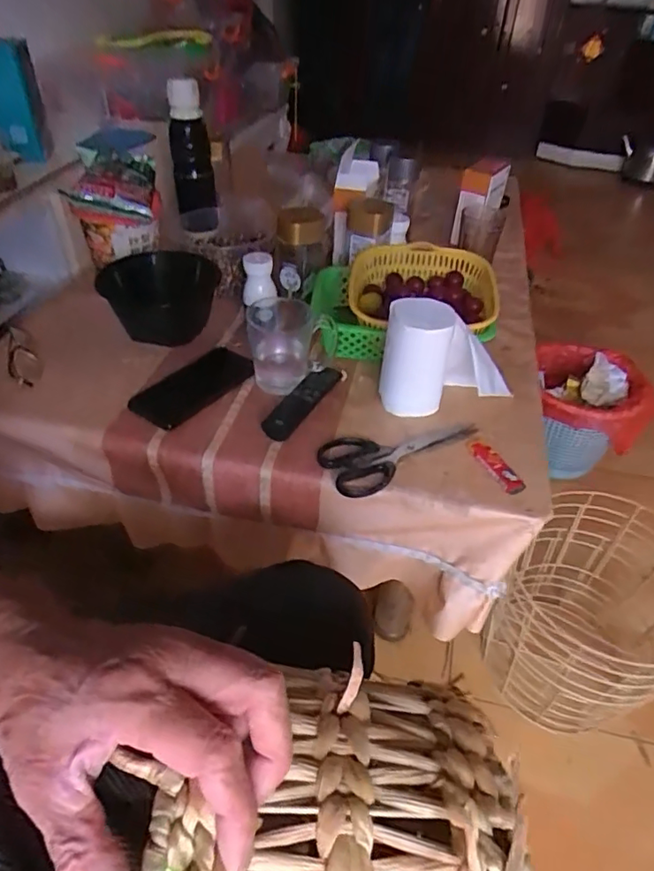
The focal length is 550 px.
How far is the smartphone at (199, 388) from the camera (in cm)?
70.2
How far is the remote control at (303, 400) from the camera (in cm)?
68.1
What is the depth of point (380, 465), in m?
0.63
